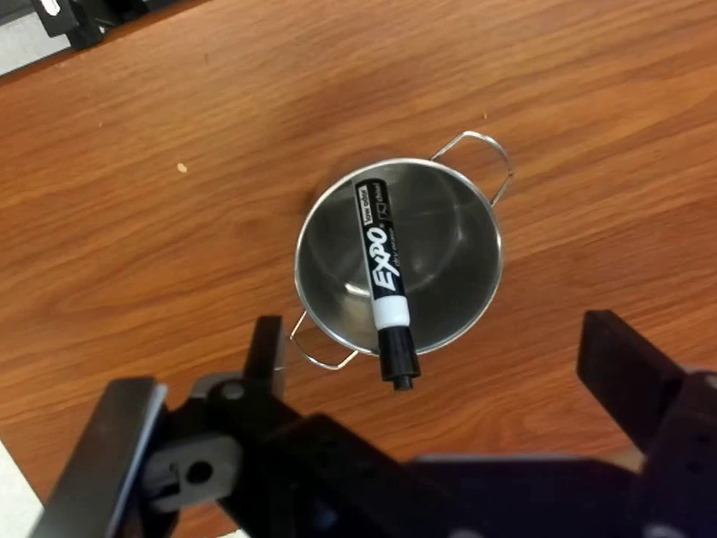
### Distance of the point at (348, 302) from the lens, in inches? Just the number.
12

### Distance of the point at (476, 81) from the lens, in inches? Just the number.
12

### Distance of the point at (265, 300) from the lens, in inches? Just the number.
13

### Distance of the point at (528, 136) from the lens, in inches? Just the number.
12

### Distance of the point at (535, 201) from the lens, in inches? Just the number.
13

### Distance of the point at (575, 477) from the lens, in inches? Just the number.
4

